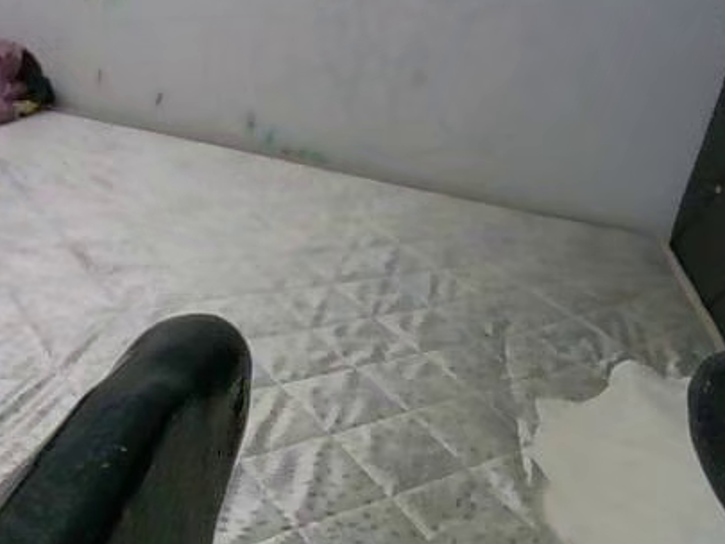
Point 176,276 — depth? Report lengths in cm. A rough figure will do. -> 94
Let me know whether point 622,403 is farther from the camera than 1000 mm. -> No.
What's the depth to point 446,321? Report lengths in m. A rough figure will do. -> 0.93
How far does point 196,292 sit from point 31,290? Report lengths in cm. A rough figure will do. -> 18
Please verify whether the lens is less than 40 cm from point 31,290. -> No.
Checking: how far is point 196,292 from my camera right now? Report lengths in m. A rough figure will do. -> 0.91
